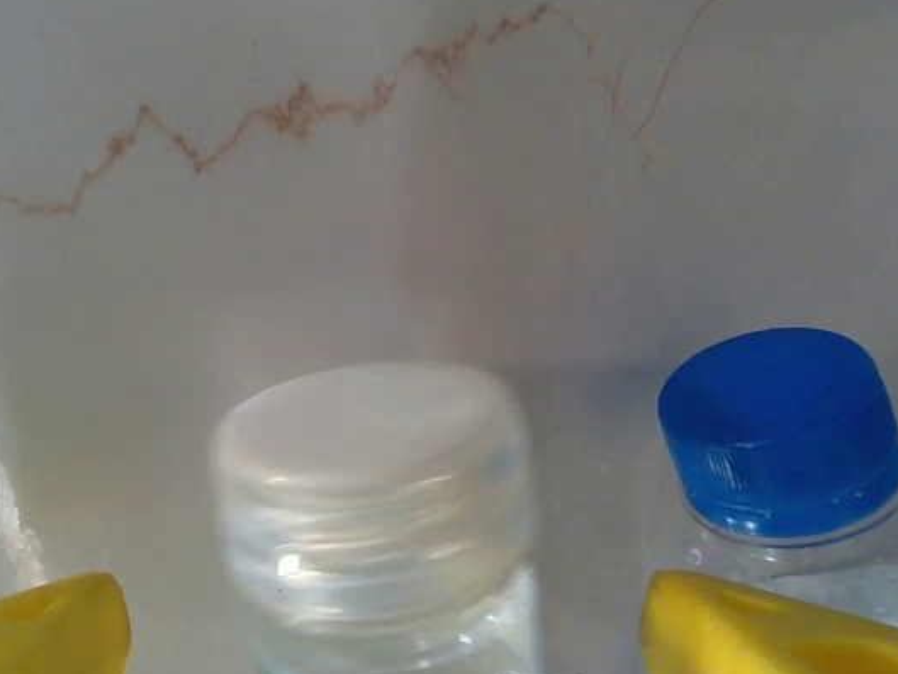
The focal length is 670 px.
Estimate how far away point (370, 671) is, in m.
0.11
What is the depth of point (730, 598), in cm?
8.0
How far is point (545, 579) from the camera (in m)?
0.13
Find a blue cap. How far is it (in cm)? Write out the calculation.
Position in the image: (780, 425)
Endpoints: (748, 333), (816, 537)
Size in the image = √((816 − 748)² + (537 − 333)²) = 215 px
Real size ≈ 3.1 cm
Distance from the camera = focal length × real size / size in the image = 670 × 3.1 / 215 = 9.7 cm
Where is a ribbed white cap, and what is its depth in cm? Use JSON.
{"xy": [376, 481], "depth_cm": 10.5}
